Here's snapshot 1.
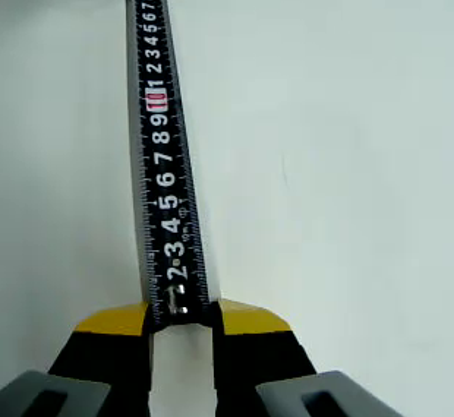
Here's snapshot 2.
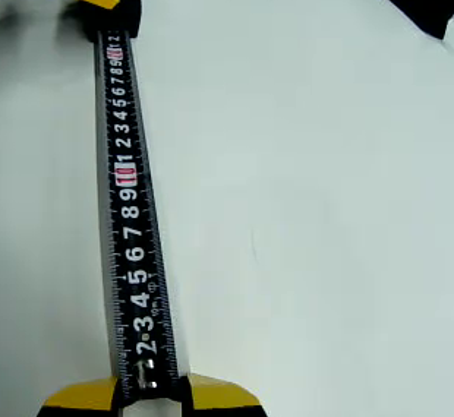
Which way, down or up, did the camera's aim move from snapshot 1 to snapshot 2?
up
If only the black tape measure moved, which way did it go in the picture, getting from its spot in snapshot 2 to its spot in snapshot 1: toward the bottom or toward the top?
toward the top
